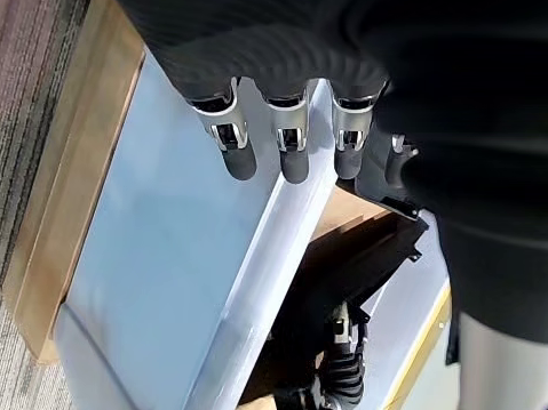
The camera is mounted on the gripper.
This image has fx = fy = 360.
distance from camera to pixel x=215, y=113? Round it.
5 inches
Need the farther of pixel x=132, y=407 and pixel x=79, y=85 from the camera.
Pixel x=79, y=85
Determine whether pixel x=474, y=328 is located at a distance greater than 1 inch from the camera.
Yes
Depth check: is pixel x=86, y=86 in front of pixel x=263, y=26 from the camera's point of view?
No
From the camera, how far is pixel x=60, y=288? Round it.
19 inches
